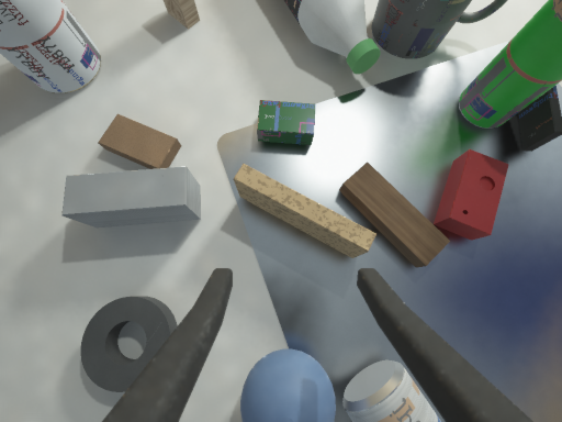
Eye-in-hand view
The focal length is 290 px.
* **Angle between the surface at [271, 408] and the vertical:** 67 deg
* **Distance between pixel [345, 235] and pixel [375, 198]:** 6 centimeters
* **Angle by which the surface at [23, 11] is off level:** 90 deg
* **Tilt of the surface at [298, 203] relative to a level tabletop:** 0 deg
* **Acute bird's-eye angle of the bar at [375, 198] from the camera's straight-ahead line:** 45 deg
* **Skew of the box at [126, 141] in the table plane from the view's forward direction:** 69 deg
